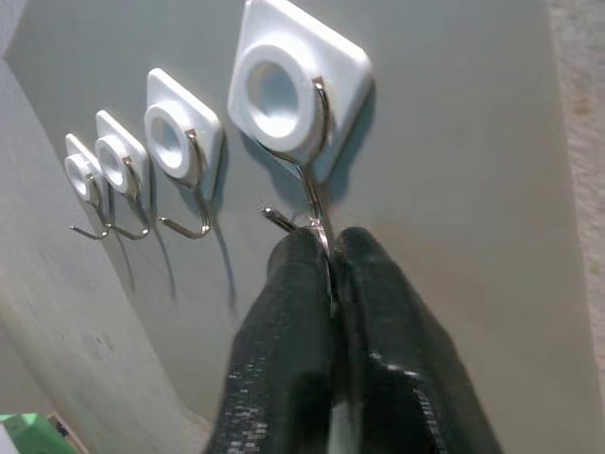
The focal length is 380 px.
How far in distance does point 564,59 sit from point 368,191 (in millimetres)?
50

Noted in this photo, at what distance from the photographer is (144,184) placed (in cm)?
18.3

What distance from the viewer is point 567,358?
0.090 meters

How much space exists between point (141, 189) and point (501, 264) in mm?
160

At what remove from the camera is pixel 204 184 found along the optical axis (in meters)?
0.149

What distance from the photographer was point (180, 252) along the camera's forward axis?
19.2cm

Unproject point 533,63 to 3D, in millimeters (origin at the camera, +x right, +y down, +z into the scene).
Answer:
(42, -29, 70)

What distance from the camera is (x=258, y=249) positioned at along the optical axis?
14.7cm

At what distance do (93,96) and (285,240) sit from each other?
14.5 centimetres

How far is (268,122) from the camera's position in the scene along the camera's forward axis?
0.109 metres

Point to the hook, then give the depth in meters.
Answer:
(314, 198), 0.113 meters

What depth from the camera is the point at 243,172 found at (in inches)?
5.32

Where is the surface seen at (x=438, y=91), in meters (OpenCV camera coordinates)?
(0.029, -0.028, 0.082)

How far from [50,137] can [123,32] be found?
14.2 centimetres

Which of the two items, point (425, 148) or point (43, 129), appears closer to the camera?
point (425, 148)

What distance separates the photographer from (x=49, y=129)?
0.242 meters

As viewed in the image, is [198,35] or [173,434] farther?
[173,434]

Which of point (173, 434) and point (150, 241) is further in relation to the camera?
point (173, 434)
